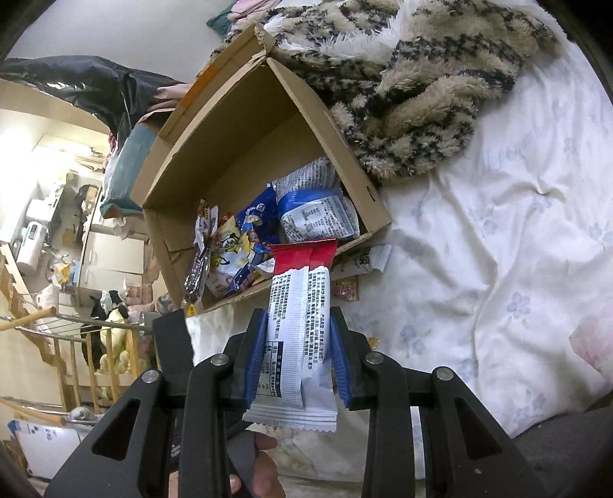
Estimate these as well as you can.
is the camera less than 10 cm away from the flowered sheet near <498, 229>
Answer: No
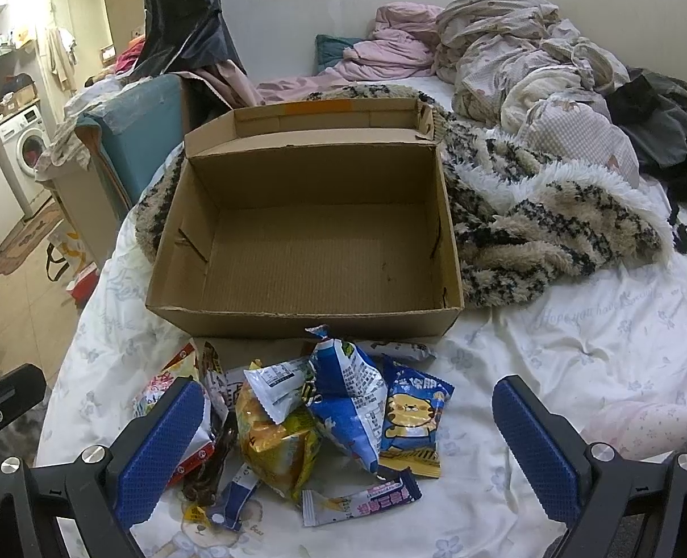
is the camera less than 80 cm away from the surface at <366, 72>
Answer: No
